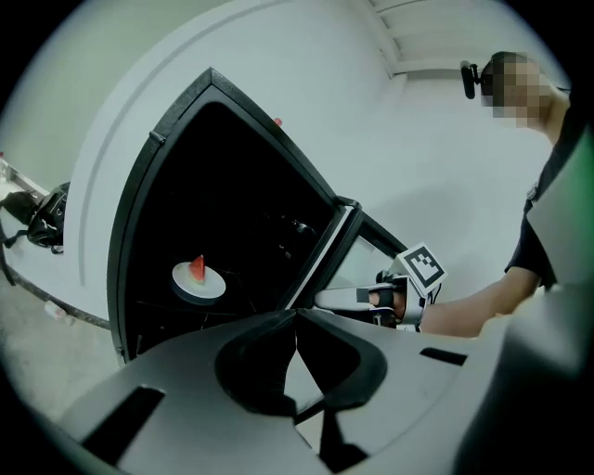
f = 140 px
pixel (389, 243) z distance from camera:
13.8 inches
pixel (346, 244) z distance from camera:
12.7 inches
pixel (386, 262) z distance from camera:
15.3 inches
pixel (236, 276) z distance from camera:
22.0 inches
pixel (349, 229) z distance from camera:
12.4 inches
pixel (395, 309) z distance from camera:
5.4 inches
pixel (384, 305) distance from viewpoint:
5.6 inches
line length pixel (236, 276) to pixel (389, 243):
22.7 inches
